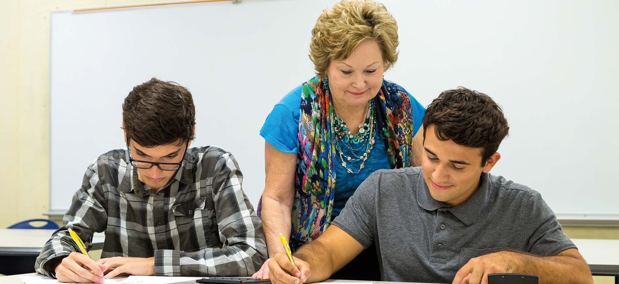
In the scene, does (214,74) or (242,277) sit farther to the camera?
(214,74)

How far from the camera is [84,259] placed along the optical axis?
4.55 ft

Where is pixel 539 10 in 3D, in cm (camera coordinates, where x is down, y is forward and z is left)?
(-81, 309, -142)

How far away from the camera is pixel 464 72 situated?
3.22 m

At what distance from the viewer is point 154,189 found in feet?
5.64

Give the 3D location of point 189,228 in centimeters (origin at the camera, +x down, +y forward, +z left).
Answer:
(30, 172, 41)

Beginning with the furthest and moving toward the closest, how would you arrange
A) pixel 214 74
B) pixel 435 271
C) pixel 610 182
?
pixel 214 74
pixel 610 182
pixel 435 271

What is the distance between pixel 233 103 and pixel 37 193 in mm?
1764

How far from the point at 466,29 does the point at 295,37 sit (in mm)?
1133

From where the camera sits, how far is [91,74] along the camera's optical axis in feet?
12.3

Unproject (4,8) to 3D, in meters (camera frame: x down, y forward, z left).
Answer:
(-1.05, 3.96, 2.41)

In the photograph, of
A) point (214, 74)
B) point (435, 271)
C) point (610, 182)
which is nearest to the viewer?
point (435, 271)

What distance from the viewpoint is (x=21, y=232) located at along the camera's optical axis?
10.0 ft

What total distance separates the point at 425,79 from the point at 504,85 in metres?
0.49

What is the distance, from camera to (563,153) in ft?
10.2

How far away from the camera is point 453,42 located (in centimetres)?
321

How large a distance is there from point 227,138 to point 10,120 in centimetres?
183

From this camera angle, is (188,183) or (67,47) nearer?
(188,183)

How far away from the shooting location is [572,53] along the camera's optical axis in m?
3.06

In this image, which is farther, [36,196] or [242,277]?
[36,196]

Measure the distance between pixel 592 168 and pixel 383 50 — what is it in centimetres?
203

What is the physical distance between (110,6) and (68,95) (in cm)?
73

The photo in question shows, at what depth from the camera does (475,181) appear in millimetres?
1508
